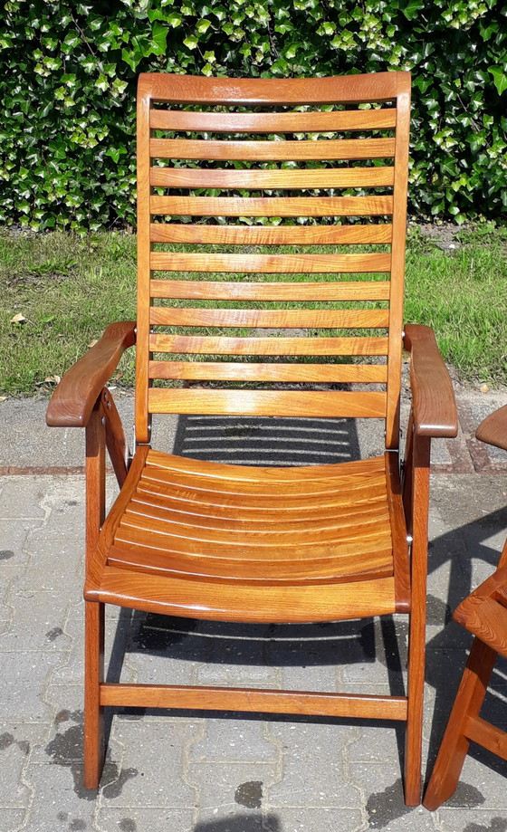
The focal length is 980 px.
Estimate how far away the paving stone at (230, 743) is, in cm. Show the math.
Endpoints: (191, 744), (277, 746)
Physical size ≈ 21.0 cm
Size in pixels = √((277 - 191)² + (746 - 744)²) = 86 px
Depth = focal length · physical size / size in pixels = 980 · 21.0 / 86 = 239.3 cm
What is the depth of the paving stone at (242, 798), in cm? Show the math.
Endpoints: (192, 829), (281, 829)
Physical size ≈ 20.8 cm
Size in pixels = 281 - 192 = 89 px
Depth = focal length · physical size / size in pixels = 980 · 20.8 / 89 = 229.0 cm
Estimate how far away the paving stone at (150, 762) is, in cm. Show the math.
Endpoints: (110, 739), (200, 739)
Physical size ≈ 21.5 cm
Size in pixels = 200 - 110 = 90 px
Depth = focal length · physical size / size in pixels = 980 · 21.5 / 90 = 234.1 cm
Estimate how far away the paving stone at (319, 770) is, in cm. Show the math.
Endpoints: (268, 795), (359, 795)
Physical size ≈ 21.4 cm
Size in pixels = 359 - 268 = 91 px
Depth = focal length · physical size / size in pixels = 980 · 21.4 / 91 = 230.5 cm
